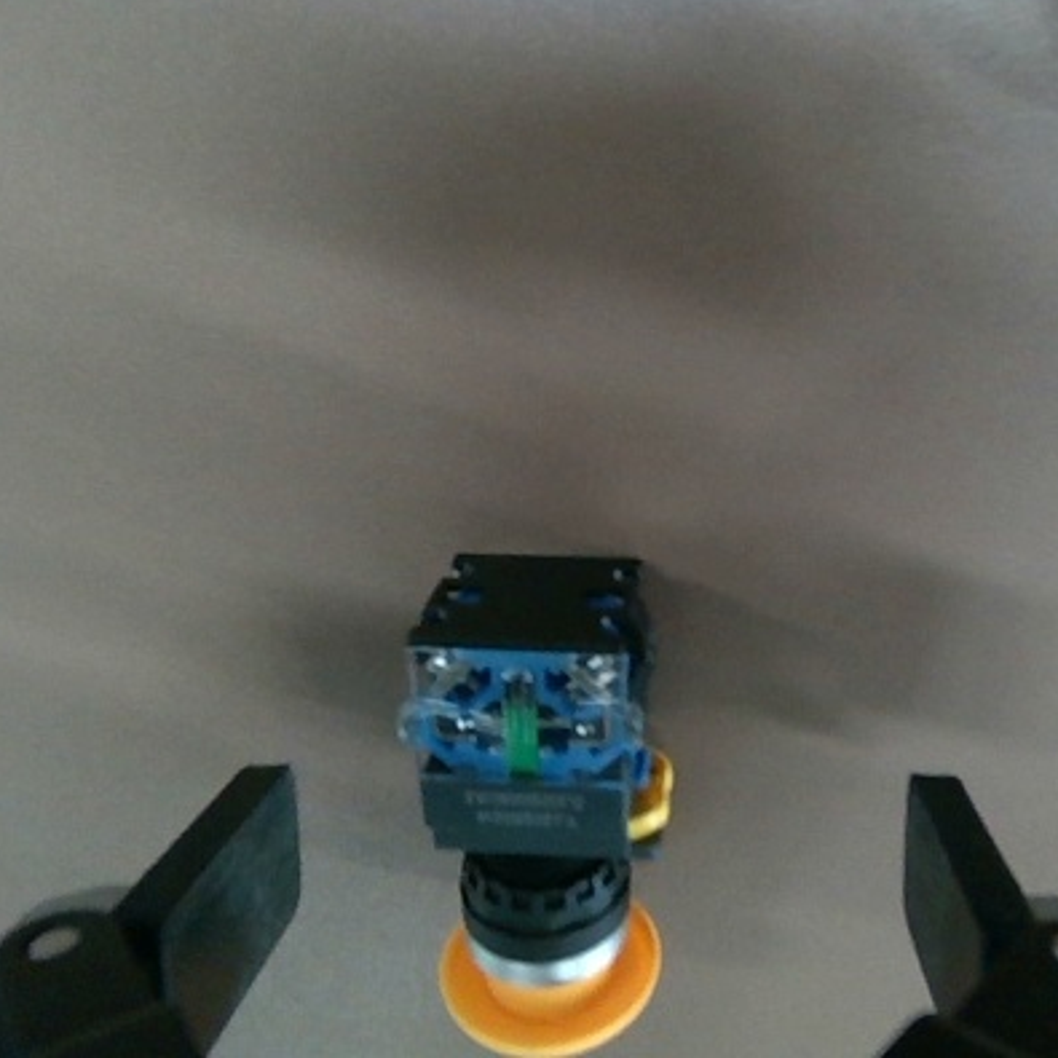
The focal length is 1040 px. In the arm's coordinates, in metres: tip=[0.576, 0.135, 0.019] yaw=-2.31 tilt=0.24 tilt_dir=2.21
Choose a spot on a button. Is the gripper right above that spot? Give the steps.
Button: at (526, 804)
Going straight down, the gripper lands at: (610, 796)
Gap right in the picture ≈ -0.013 m
Gap up in the picture ≈ 0.001 m
Picture right, in the arm's axes = (cos(yaw), sin(yaw)) = (cos(-2.31), sin(-2.31)) = (-0.674, -0.739)
Picture up, in the arm's axes = (-sin(yaw), cos(yaw)) = (0.739, -0.674)
Move = gap right × picture right + gap up × picture up = -0.013 × (-0.674, -0.739) + 0.001 × (0.739, -0.674) = (0.010, 0.009) m
Goal = tip + move = (0.576, 0.135) + (0.010, 0.009) = (0.586, 0.144) m
Distance to move = √(0.010² + 0.009²) = 0.013 m
Lined up (within 0.02 m)? 0.013 < 0.02, so yes
